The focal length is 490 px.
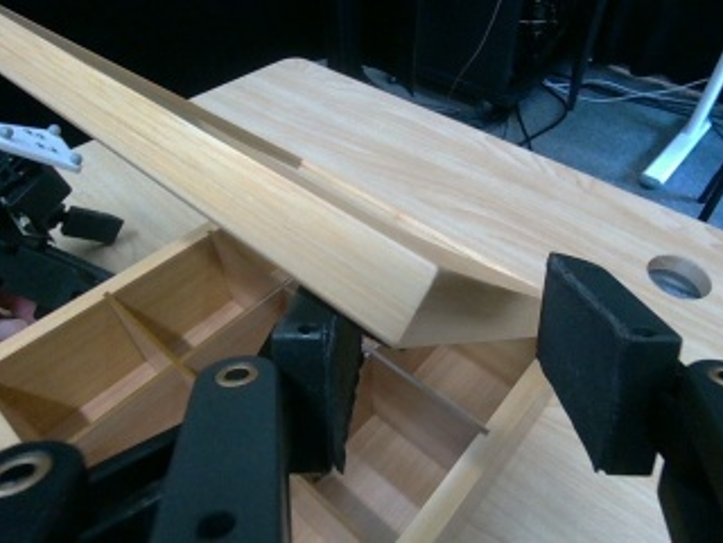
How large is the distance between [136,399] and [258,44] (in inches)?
53.92

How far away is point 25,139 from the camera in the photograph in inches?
11.71

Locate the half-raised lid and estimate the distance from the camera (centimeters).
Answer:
(265, 213), 8.8 centimeters

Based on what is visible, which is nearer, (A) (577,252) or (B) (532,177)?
(A) (577,252)

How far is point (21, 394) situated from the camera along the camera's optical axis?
10.99 inches

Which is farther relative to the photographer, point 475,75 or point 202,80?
point 475,75

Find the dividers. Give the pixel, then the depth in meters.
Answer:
(134,329), 0.284 meters

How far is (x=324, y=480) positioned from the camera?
275 mm

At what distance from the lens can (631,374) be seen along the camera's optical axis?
0.226ft

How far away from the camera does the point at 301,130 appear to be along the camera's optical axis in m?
0.545

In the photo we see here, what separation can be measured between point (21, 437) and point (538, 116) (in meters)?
1.787

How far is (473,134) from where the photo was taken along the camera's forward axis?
532 mm

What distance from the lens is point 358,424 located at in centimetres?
29.1

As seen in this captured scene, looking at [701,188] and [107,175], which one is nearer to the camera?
[107,175]

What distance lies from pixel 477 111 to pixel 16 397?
1678 millimetres

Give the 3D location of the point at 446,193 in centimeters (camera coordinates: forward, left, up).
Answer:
(46.1, -8.1, 7.4)

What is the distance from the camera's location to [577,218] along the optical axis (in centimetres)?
43.1

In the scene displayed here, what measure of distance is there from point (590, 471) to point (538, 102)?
5.757 ft

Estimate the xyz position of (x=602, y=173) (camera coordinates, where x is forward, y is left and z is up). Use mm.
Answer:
(1481, -758, 310)
